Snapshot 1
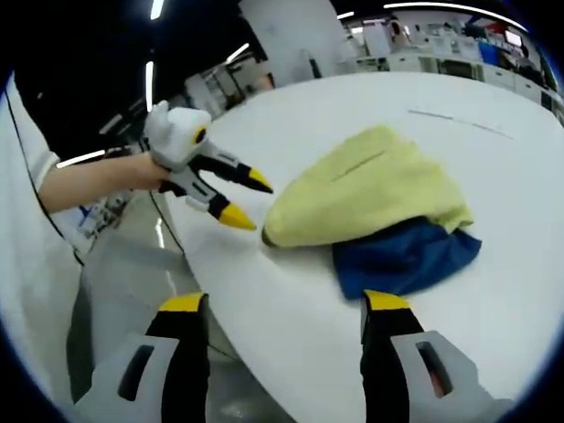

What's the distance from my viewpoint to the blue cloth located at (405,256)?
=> 5.1 inches
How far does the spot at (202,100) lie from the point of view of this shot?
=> 175.7 inches
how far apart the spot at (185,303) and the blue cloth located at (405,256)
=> 6.2 inches
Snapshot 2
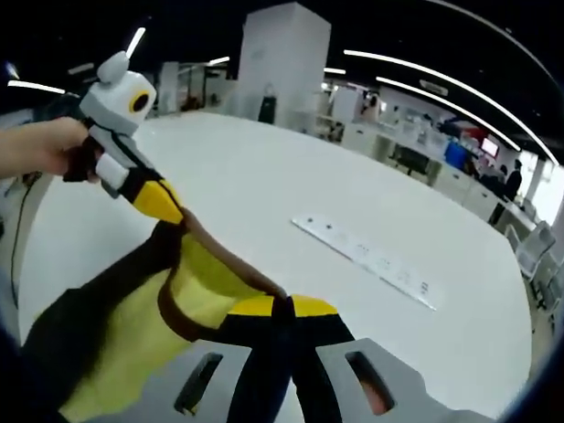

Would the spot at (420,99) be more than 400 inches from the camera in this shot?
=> no
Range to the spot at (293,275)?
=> 9.5 inches
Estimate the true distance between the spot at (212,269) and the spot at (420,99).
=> 254.3 inches
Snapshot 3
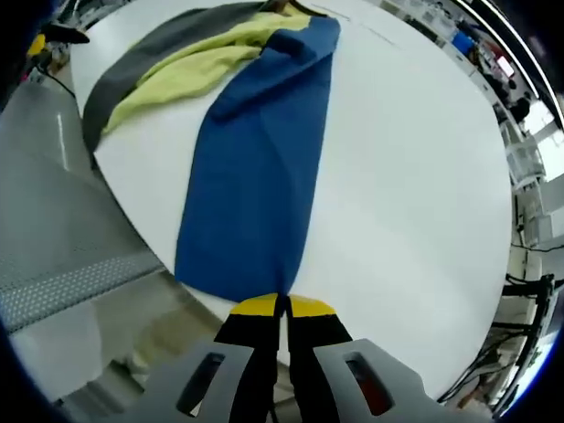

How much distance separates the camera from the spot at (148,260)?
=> 5.0 inches
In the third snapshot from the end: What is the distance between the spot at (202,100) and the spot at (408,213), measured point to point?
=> 229.2 inches
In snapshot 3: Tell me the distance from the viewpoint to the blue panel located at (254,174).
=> 5.6 inches
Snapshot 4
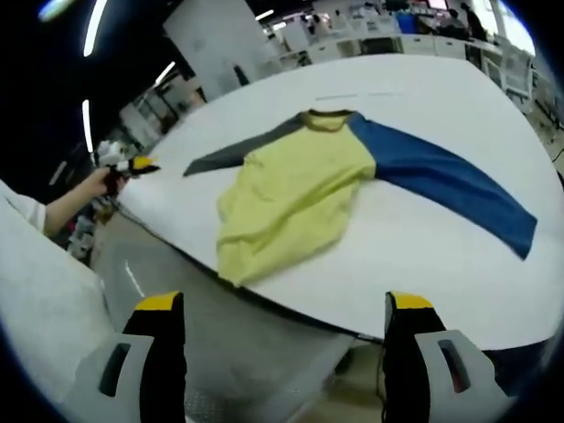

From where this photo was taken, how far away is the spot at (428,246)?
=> 7.3 inches
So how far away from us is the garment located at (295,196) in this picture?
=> 12.1 inches
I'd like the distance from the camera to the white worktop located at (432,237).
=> 7.4 inches
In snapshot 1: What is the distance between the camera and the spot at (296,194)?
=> 9.3 inches
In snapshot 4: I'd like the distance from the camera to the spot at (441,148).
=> 9.4 inches
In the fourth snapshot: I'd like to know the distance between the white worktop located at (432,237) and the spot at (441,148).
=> 6.8 inches
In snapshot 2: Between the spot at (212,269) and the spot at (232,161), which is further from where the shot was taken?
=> the spot at (232,161)
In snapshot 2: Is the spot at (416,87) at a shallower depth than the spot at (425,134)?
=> no
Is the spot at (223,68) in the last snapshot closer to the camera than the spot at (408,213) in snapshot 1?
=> no
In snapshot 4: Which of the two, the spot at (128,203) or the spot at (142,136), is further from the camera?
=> the spot at (142,136)
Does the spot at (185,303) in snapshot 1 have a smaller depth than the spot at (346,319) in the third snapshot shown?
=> yes
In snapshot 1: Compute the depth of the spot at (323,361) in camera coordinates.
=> 5.2 inches
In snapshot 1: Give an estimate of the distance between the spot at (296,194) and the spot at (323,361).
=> 7.4 inches
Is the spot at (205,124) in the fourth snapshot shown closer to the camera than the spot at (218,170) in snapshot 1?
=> no
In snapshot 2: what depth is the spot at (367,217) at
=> 14.8 inches
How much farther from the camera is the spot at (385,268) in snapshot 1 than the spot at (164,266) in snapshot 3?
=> 0.8 inches
